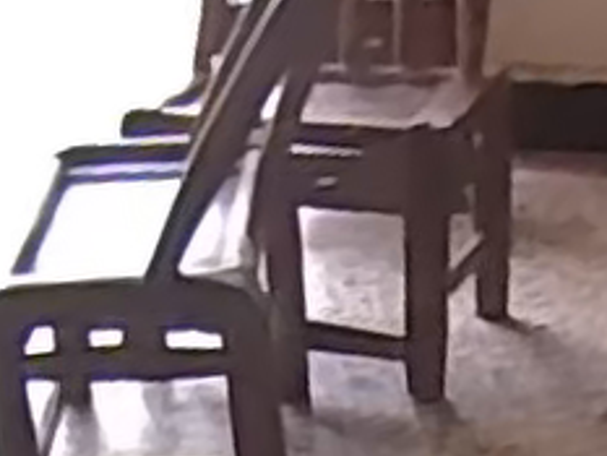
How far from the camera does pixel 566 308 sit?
7.252ft

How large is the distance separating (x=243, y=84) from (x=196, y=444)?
627 millimetres

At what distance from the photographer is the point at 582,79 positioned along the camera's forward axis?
2.871 metres

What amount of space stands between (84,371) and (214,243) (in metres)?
0.363

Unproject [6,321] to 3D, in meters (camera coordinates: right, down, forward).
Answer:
(-0.280, 0.089, 1.613)

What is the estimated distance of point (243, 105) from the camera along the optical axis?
1.559 metres

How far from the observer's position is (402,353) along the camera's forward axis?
2019 mm

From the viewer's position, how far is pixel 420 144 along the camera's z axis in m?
1.946

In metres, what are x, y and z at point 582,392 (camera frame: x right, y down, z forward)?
(0.315, 0.186, 1.985)

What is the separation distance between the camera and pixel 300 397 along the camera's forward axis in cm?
202.1

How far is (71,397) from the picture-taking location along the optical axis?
199.3cm

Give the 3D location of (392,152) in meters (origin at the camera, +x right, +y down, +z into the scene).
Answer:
(0.099, -0.085, 1.959)

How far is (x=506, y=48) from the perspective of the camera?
2895 millimetres

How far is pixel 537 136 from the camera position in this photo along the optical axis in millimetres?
2887
